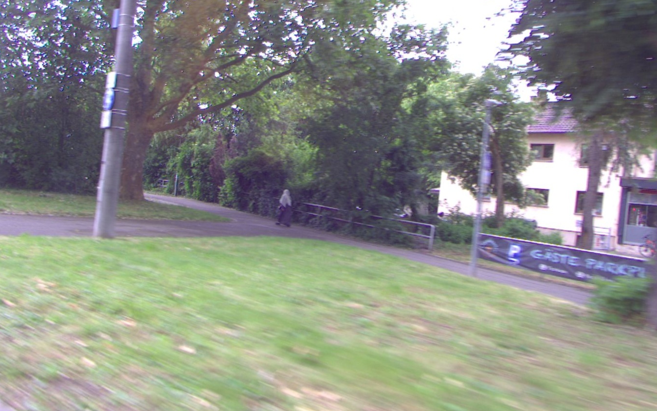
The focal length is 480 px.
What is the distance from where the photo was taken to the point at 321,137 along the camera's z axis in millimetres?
19338

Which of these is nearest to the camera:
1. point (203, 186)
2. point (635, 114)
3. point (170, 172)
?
point (635, 114)

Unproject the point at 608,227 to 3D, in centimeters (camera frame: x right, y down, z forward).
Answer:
(1622, 124, 2767)

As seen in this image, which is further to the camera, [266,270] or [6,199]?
[6,199]

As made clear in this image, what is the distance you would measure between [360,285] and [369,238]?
11610 mm

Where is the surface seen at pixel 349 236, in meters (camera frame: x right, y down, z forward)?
(0.87, 1.24, 20.18)

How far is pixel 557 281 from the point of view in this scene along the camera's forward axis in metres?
13.6

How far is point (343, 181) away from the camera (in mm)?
18531

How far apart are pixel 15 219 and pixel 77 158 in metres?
7.96

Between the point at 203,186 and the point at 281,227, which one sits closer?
the point at 281,227

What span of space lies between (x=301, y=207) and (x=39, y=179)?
1104 centimetres

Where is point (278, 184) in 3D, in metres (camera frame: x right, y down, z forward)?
(-2.61, -1.06, 24.94)

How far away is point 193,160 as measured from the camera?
30.8 metres

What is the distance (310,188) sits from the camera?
75.6 feet

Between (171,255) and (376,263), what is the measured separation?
173 inches

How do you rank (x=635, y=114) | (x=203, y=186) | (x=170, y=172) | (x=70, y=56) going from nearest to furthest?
(x=635, y=114), (x=70, y=56), (x=203, y=186), (x=170, y=172)

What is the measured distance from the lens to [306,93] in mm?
23145

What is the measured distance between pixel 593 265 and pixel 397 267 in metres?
6.04

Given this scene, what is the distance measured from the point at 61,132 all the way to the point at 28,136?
4.81ft

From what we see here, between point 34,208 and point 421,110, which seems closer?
point 34,208

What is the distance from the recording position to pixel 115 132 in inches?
367

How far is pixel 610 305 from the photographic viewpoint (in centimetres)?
786

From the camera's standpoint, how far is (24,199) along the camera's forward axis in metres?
14.8
